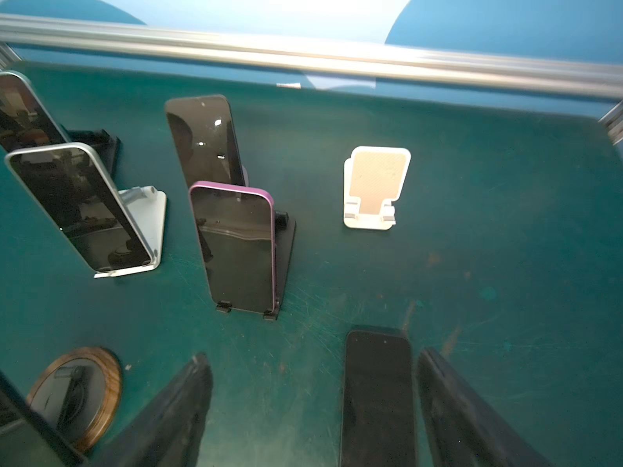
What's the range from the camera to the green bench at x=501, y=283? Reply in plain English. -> It's roughly 12.9in from the lens.
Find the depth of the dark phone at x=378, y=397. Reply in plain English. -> Approximately 11.0in.
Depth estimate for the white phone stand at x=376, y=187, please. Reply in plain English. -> Its depth is about 12.6in.
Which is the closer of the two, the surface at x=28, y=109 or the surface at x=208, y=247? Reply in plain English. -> Going with the surface at x=208, y=247.
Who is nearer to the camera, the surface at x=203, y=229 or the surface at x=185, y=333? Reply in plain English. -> Looks like the surface at x=203, y=229.
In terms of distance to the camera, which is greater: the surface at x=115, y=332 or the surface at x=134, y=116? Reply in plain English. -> That's the surface at x=134, y=116.
